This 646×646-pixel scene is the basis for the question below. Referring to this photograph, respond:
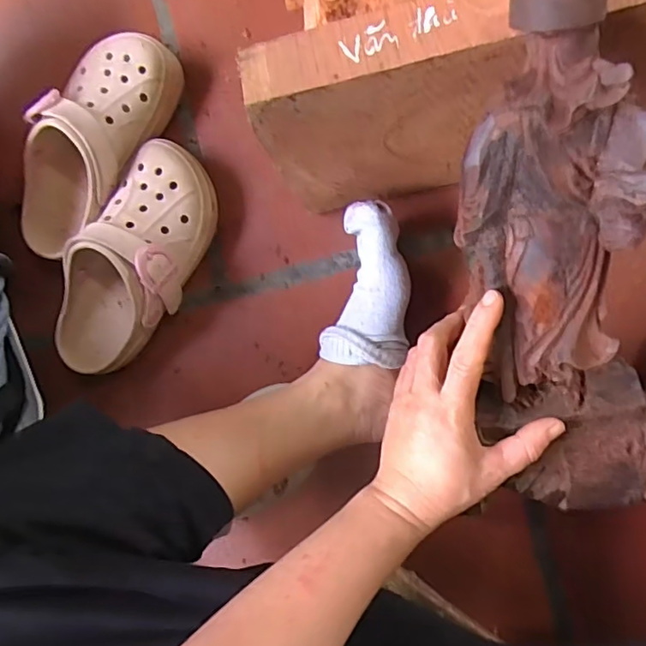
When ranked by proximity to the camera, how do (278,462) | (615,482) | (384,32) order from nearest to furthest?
(384,32)
(615,482)
(278,462)

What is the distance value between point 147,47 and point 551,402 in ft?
1.605

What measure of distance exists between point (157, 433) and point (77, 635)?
0.477 feet

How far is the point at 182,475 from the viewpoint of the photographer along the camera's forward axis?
0.411 m

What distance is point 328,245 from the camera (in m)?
0.571

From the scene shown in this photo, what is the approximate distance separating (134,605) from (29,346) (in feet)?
1.172

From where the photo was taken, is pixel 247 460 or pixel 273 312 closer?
pixel 247 460

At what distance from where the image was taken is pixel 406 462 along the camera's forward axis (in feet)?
1.195

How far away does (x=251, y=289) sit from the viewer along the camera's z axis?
577mm

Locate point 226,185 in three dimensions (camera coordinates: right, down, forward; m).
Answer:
(-0.101, -0.145, 0.582)

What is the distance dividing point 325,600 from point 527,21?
1.094 feet

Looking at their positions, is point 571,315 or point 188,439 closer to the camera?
point 571,315

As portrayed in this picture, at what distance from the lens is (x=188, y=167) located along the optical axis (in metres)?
0.545

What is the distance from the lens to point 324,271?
564 millimetres

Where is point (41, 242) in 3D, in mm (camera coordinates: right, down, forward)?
(-298, -86, 585)

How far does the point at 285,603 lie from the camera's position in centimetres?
32.3

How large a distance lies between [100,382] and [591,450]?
0.493m

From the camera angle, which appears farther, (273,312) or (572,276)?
(273,312)

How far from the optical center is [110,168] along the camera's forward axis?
54.3 cm

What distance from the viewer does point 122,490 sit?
15.16 inches

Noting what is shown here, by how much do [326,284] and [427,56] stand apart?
275 millimetres

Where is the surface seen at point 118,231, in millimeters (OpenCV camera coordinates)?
(-193, -86, 521)

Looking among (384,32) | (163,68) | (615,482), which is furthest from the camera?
(163,68)
